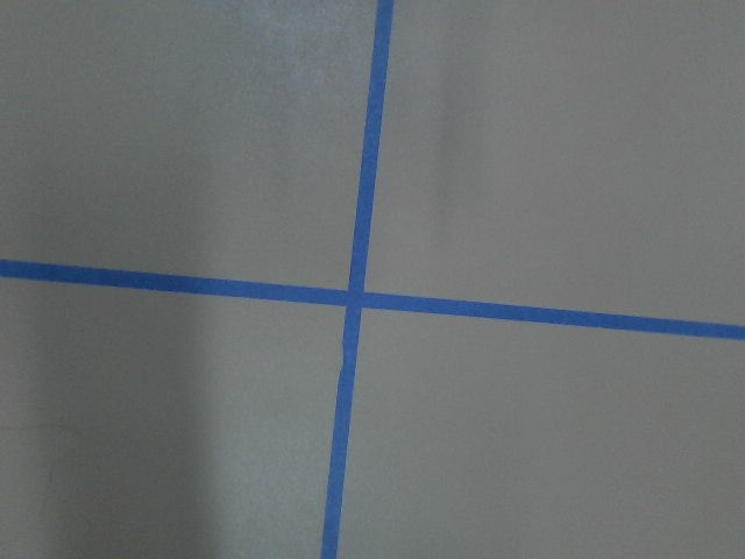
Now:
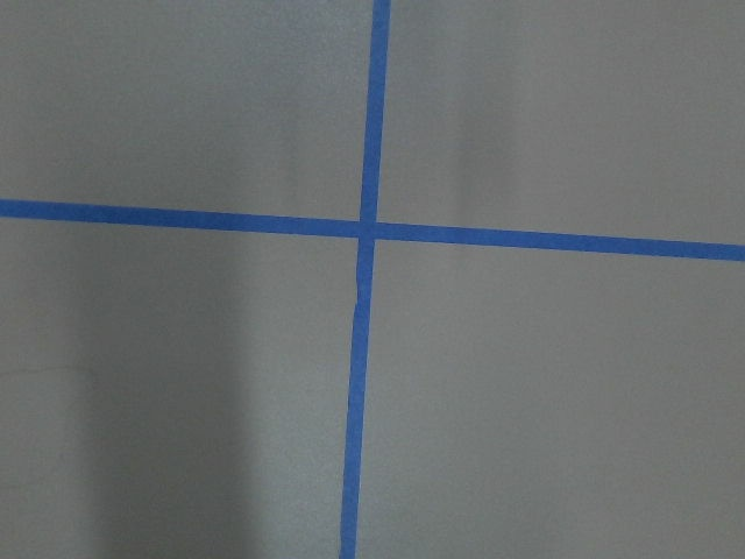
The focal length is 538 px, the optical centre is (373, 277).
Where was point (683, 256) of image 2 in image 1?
[646, 331]
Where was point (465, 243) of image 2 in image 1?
[446, 314]
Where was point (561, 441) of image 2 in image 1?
[529, 502]
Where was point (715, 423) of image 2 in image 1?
[670, 485]
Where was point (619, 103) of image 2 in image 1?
[592, 188]
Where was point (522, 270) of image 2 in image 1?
[498, 340]
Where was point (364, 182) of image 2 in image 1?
[354, 253]
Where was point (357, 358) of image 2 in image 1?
[341, 420]
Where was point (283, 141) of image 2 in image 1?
[278, 212]
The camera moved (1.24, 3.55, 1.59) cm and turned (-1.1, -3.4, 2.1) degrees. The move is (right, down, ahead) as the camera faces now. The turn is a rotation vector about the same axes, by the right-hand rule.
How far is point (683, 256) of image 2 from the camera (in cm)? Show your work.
Match in image 1: (646, 331)
Lens distortion: small
Without the rotation = (646, 331) rotated by (1.1, 3.4, -2.1) degrees = (689, 311)
Disparity in y = 311 - 256 = 55 px
Pixels from centre = 311 - 277 = 34 px
Depth = (focal length × move down - pixels from centre × move ahead) / disparity = (538 × 3.55 - 34 × 1.59) / 55 = (1909.9 - 54.06) / 55 = 1855.84 / 55 = 33.7 cm
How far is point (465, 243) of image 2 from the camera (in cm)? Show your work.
Match in image 1: (446, 314)
Lens distortion: small
Without the rotation = (446, 314) rotated by (1.1, 3.4, -2.1) degrees = (480, 301)
Disparity in y = 301 - 243 = 58 px
Pixels from centre = 301 - 277 = 24 px
Depth = (focal length × move down - pixels from centre × move ahead) / disparity = (538 × 3.55 - 24 × 1.59) / 58 = (1909.9 - 38.16) / 58 = 1871.74 / 58 = 32.3 cm
